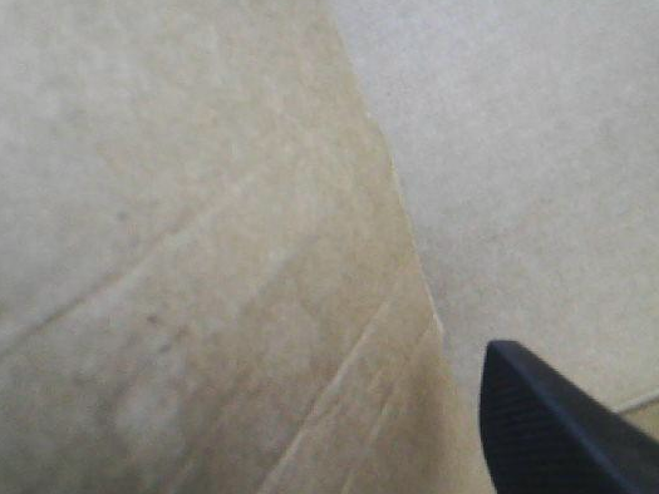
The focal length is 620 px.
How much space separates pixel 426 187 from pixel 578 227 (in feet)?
0.142

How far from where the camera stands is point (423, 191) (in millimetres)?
173

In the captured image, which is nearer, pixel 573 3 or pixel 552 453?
pixel 552 453

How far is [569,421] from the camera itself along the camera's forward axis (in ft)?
0.290

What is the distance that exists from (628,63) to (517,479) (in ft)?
0.376

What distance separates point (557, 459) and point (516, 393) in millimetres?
15

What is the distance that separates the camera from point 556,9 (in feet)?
0.528

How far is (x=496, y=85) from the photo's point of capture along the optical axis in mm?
166

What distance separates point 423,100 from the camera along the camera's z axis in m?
0.167

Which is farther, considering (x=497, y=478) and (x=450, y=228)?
(x=450, y=228)

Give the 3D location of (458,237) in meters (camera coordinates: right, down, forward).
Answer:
(0.036, -0.003, 0.176)

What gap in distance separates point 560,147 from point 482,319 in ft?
0.172

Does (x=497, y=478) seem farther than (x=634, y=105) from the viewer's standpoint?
No

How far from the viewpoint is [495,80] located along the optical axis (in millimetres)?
166

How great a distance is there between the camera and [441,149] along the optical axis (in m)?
0.170

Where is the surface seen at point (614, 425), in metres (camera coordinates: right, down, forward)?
(0.039, 0.025, 0.088)

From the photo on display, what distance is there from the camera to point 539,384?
9.9 centimetres

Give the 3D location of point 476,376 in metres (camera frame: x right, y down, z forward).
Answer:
(0.043, 0.038, 0.186)

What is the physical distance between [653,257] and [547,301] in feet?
0.100

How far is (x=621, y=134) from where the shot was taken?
16.8 centimetres

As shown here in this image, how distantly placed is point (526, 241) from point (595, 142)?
0.032m
